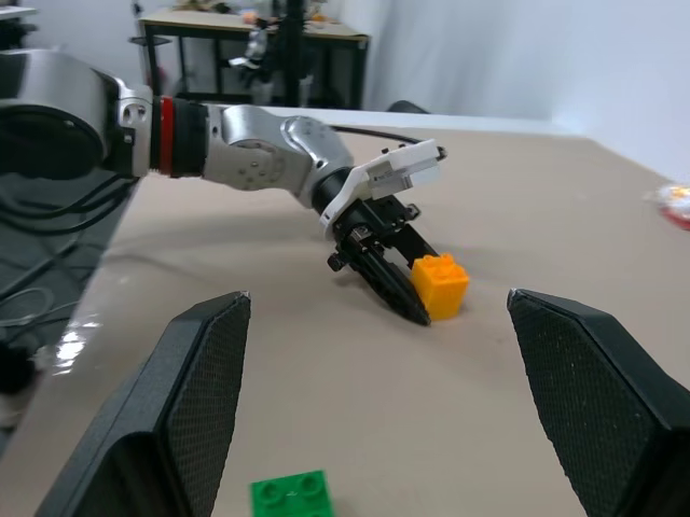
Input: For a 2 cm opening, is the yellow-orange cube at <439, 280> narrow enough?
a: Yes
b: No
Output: b
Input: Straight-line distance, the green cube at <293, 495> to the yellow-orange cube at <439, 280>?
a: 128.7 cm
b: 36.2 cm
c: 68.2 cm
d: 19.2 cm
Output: d
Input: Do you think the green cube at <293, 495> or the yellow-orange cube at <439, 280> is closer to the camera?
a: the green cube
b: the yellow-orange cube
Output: a
